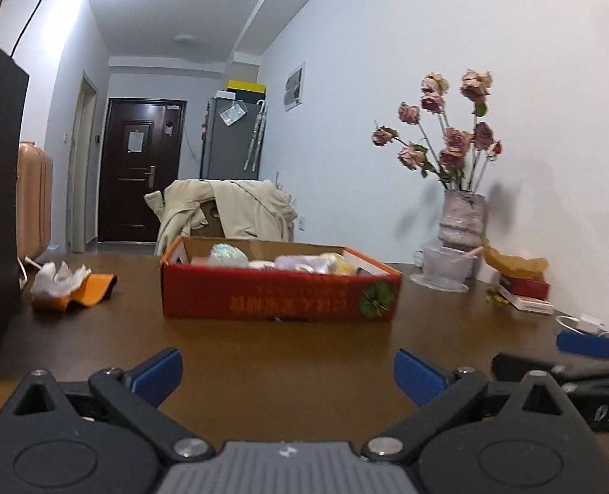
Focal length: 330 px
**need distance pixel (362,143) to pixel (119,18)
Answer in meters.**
I'd say 3.171 m.

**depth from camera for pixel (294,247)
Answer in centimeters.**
Approximately 65.1 cm.

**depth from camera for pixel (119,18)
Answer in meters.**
That's 2.539 m.

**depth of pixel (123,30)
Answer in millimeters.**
Roughly 2841 mm from the viewpoint.

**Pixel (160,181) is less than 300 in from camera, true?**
Yes

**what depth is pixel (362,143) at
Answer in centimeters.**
Estimated at 154.6 cm.

